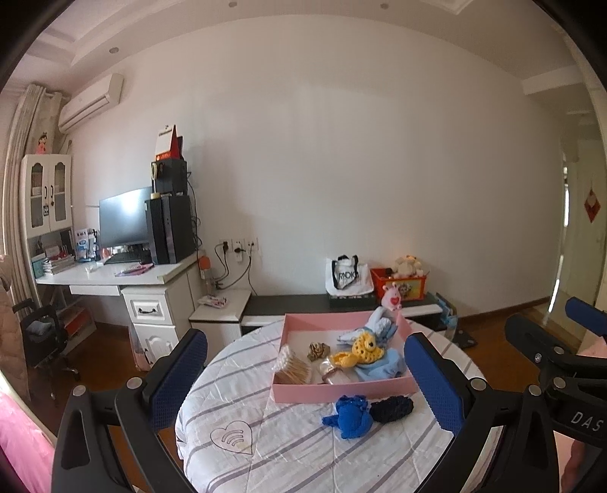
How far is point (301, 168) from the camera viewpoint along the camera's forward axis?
144.8 cm

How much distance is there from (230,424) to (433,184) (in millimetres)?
1801

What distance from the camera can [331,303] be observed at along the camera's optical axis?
1.477 meters

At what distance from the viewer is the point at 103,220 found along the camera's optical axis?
1.352 meters

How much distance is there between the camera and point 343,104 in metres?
1.334

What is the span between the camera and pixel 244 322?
1312 millimetres

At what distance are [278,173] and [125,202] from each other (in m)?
1.155

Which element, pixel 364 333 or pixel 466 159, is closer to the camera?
pixel 364 333

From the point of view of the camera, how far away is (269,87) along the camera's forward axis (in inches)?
50.74

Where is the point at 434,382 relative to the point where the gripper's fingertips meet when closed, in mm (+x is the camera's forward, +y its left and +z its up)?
(-53, -52, -11)

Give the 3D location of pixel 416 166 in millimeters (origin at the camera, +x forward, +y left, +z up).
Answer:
(1453, -785, 718)

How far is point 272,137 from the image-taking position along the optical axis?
4.551 feet

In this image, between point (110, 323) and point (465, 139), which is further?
point (110, 323)

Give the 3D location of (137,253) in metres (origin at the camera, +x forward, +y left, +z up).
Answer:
(1.422, 1.215, 0.104)

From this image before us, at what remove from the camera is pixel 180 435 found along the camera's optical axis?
0.279 metres

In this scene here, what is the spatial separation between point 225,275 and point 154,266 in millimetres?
521

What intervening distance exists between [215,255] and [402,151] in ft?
4.893

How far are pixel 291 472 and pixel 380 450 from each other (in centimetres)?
13.3

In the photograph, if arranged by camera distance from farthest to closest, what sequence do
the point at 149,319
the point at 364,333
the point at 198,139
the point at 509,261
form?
the point at 509,261
the point at 198,139
the point at 149,319
the point at 364,333

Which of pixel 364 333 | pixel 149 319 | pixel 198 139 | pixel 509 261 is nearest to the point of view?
pixel 364 333

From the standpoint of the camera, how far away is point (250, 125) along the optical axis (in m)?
1.360

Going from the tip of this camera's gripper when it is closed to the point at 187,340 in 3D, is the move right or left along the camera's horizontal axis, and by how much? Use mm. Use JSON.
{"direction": "left", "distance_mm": 51}

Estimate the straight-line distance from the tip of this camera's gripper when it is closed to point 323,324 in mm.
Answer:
513

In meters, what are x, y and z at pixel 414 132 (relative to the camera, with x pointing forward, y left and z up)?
(1.385, -0.786, 0.975)

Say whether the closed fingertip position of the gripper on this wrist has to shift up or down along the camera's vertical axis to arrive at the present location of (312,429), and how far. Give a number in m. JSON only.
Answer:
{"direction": "down", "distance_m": 0.222}

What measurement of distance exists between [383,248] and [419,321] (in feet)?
1.818

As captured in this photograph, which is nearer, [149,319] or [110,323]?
[149,319]
